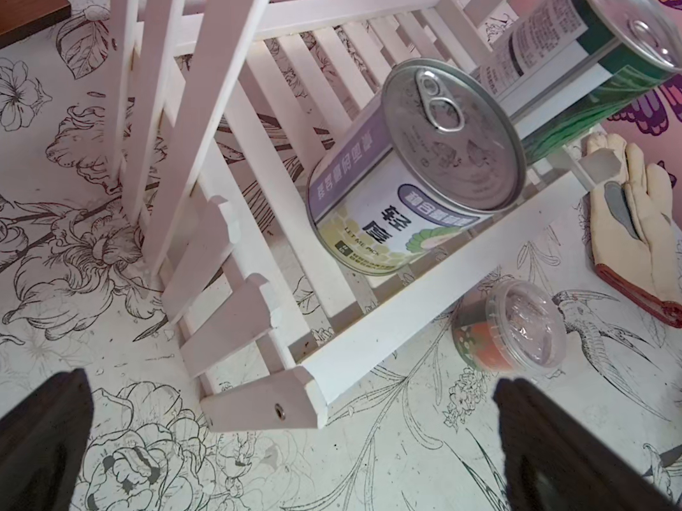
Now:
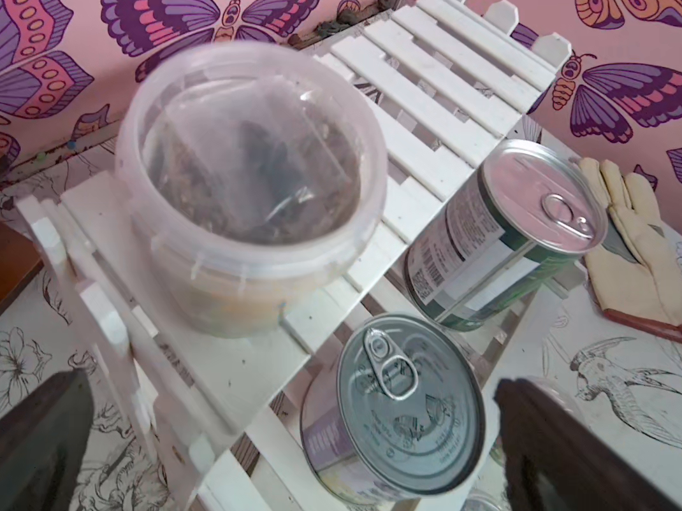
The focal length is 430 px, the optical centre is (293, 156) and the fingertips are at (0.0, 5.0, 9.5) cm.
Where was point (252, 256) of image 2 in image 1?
out of view
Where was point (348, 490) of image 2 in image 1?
[351, 232]
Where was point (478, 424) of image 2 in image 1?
[515, 184]
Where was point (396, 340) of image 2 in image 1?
[448, 88]
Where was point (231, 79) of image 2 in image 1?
out of view
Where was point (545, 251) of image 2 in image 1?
[627, 56]
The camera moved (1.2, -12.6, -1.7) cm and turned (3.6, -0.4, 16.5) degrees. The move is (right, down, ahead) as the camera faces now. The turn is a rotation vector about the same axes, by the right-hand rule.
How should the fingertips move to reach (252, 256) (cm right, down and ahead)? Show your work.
In image 1: out of view, so can't triangulate
Estimated depth ≈ 8.9 cm
Right of the camera ≈ -0.9 cm
Down from the camera ≈ 1.9 cm
From the fingertips = (right, down, depth) - fingertips = (-0.9, 1.9, 8.9) - (0.0, 5.0, 9.5) = (-0.9, -3.1, -0.6) cm
Would the fingertips close on that exact spot? no
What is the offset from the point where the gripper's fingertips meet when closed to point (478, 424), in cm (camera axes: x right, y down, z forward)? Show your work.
In image 1: (515, 184)
Lens distortion: small
With the camera's turn undone = (515, 184) rotated by (-3.6, 0.4, -16.5) degrees = (522, 146)
Shift in y = 146 - 424 = -278 px
Pixels from centre = 146 - 156 = -10 px
Depth = (focal length × move down - pixels from centre × move ahead) / shift = (430 × (-12.6) - (-10) × (-1.7)) / (-278) = (-5418 - 17) / (-278) = -5435 / (-278) = 19.6 cm
Right of the camera ≈ 8.5 cm
Down from the camera ≈ 11.5 cm
From the fingertips = (right, down, depth) - fingertips = (8.5, 11.5, 19.6) - (0.0, 5.0, 9.5) = (8.5, 6.5, 10.1) cm
Would the fingertips close on that exact spot? no
